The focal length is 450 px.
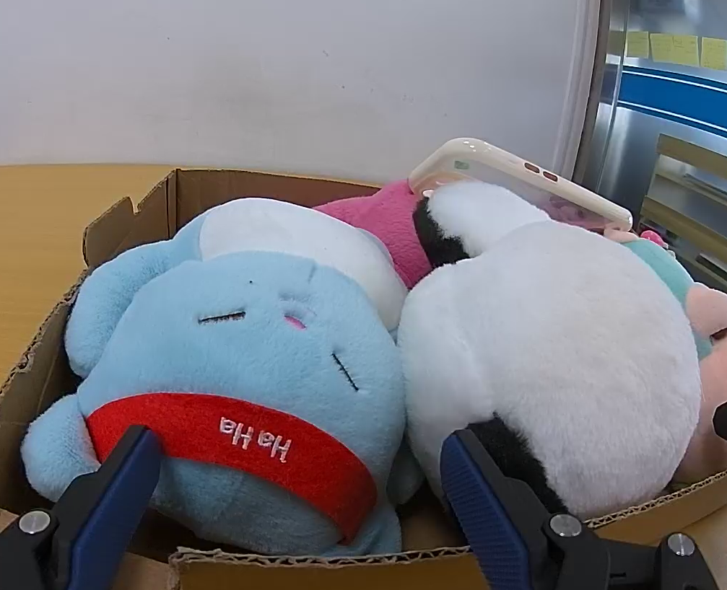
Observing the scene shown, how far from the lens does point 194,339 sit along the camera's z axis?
0.122m

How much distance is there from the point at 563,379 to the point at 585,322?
0.020 meters

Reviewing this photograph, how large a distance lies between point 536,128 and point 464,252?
0.923 meters

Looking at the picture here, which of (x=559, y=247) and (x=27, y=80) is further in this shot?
(x=27, y=80)

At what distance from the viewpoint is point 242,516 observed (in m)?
0.111

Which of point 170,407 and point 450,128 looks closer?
point 170,407

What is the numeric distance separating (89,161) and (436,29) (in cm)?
75.2

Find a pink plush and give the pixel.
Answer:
[380, 221]

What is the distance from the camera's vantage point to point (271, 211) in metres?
0.189

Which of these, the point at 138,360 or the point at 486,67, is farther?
the point at 486,67

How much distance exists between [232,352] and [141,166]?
77.9 cm

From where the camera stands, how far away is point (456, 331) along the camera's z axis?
5.66 inches

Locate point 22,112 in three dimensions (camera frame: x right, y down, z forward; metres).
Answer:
(-0.664, -0.384, 0.641)

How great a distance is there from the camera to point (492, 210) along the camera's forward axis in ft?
0.652

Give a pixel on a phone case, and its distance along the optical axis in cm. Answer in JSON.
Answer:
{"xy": [512, 177], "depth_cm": 22.5}

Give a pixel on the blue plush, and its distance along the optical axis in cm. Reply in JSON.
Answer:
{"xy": [239, 370], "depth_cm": 11.9}

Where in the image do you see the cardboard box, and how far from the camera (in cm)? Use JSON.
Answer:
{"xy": [326, 588], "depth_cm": 10.2}

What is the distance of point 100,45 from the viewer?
63.8cm

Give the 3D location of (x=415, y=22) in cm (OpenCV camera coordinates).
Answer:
(12.3, -54.9, 77.8)

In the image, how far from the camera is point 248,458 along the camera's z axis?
0.363 ft

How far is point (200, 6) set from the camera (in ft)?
2.180
